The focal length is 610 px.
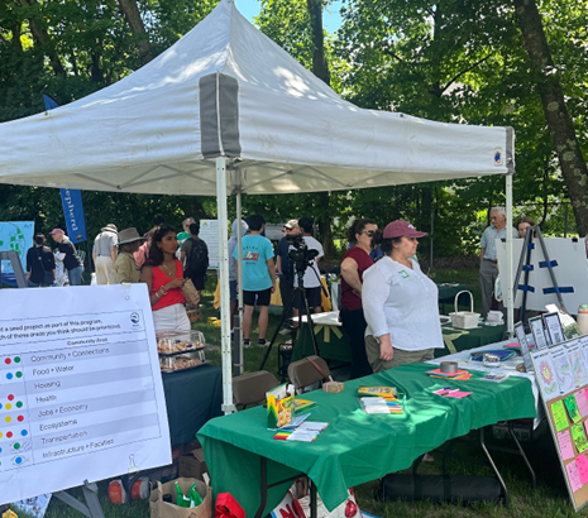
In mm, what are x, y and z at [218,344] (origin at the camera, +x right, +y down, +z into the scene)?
(-932, 1049, 7504)

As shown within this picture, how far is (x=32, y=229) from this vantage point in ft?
42.4

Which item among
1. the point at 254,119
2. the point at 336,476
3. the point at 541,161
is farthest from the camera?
the point at 541,161

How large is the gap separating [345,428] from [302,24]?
14805 mm

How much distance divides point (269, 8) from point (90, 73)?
18.5ft

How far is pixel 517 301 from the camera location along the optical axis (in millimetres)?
5197

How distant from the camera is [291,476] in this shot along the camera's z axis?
2.79m

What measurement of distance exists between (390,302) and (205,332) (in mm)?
4756

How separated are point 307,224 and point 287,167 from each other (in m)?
2.09

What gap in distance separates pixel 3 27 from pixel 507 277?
56.5ft

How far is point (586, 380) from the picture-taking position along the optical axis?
3.50 meters

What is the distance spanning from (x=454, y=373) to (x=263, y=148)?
1.58 meters

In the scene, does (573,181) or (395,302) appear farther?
(573,181)

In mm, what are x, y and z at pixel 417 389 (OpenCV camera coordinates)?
(626, 663, 3098)

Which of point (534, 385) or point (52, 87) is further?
point (52, 87)

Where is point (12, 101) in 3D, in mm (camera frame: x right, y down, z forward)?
(-7296, -4066, 15953)

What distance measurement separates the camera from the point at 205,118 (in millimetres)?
2877

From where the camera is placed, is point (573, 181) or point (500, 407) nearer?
point (500, 407)

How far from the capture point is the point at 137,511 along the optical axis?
10.8ft

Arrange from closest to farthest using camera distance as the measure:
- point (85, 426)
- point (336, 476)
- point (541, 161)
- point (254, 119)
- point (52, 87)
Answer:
1. point (85, 426)
2. point (336, 476)
3. point (254, 119)
4. point (541, 161)
5. point (52, 87)

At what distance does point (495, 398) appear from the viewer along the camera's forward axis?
299 centimetres

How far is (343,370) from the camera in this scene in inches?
218

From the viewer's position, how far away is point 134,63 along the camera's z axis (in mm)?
15005
